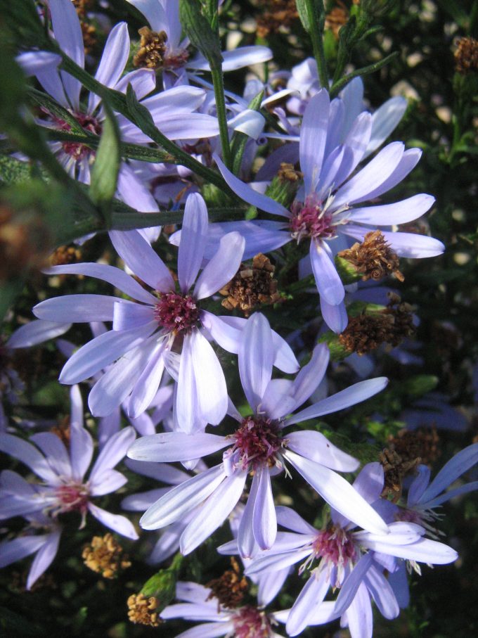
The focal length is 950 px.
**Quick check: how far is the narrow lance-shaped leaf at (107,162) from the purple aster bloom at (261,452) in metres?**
0.047 m

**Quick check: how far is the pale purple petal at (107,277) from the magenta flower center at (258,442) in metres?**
0.029 m

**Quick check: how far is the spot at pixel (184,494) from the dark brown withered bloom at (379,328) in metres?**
0.033 m

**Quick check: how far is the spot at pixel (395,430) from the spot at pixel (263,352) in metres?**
0.038 m

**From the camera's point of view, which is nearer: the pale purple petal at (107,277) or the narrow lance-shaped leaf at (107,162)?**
the narrow lance-shaped leaf

